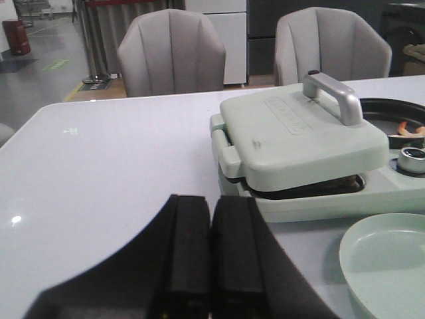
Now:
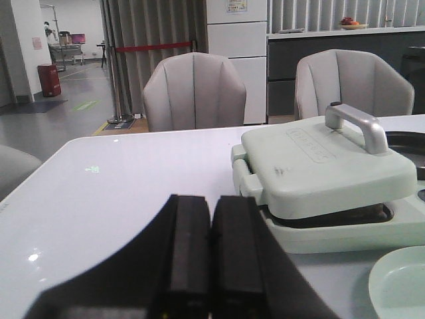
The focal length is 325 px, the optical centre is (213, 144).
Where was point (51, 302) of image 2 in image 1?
on the gripper
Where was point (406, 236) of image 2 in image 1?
[375, 204]
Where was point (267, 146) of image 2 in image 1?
[246, 117]
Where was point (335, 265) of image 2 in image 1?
[309, 232]
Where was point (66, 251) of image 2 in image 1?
[45, 226]
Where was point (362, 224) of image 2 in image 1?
[335, 195]
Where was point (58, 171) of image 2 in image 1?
[31, 141]
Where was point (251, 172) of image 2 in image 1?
[230, 143]
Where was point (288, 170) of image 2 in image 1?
[266, 143]
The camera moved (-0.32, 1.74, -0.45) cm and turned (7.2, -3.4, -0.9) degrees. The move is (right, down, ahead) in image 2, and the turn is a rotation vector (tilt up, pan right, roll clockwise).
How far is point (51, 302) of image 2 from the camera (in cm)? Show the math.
Match in image 1: it moves with the camera, so can't triangulate
Depth by eye ≈ 6.0 cm
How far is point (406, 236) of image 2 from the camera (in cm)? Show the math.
Match in image 1: (375, 204)
Lens distortion: small
Corrected for the turn = (375, 204) rotated by (-7.2, 3.4, 0.9) degrees = (404, 253)
Parallax in y = 253 − 236 = 17 px
Pixels from centre = 253 − 144 = 109 px
Depth = (focal length × move down − pixels from centre × move ahead) ÷ parallax = (325 × 1.74 − 109 × (-0.45)) ÷ 17 = (565.5 − (-49.05)) ÷ 17 = 614.55 ÷ 17 = 36.1 cm
